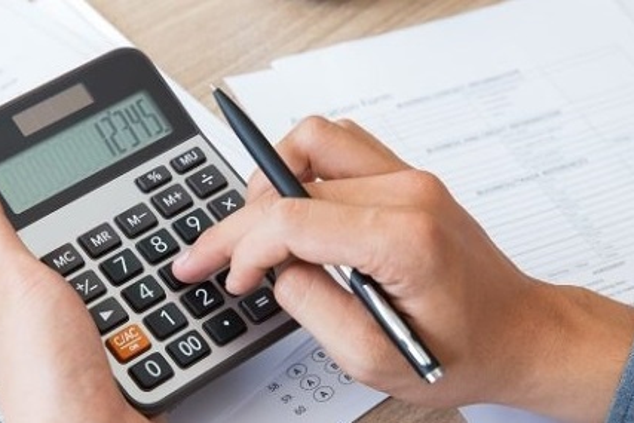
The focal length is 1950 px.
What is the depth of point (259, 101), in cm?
88.2
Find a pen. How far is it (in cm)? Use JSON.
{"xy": [348, 273], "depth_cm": 72.0}
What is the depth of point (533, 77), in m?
0.901
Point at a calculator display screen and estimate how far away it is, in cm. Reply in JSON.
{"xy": [79, 152], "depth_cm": 79.9}
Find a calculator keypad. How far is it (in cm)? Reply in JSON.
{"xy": [149, 281], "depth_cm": 77.2}
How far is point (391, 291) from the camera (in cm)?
71.9
